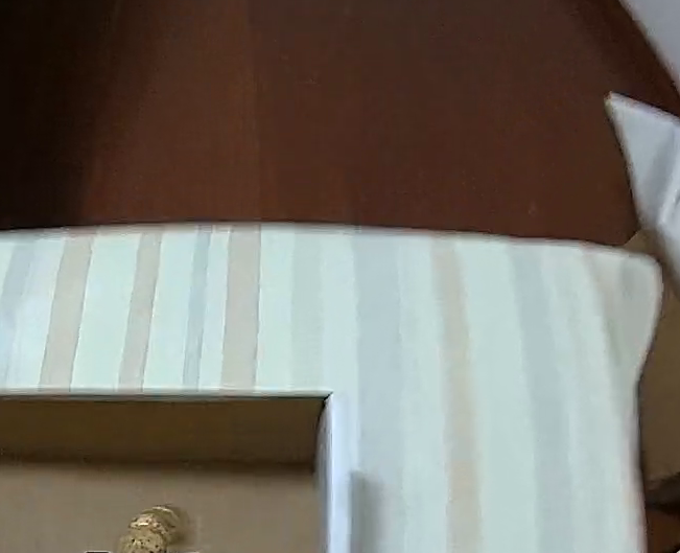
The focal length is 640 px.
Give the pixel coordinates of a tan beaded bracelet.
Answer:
(147, 548)

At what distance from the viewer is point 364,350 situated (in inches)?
11.12

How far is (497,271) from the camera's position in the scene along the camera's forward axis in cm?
31.0

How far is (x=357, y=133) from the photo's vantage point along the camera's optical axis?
0.971 m

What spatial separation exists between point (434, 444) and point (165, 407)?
0.119 metres

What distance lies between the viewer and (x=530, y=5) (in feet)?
3.994

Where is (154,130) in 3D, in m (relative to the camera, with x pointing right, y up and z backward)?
(-0.275, 0.234, -0.960)

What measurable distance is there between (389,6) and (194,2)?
0.366 metres

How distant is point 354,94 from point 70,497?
0.885 meters

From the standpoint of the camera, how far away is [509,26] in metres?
1.166

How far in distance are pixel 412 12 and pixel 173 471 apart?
1110 millimetres

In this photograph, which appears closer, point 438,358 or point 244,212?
point 438,358

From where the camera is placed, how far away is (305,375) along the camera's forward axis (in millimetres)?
275

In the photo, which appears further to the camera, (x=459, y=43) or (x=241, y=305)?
(x=459, y=43)

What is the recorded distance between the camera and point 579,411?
0.903 ft

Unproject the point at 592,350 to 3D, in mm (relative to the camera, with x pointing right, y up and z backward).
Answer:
(123, -29, -292)

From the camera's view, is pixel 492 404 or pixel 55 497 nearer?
pixel 55 497

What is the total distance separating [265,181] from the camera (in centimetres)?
90.9
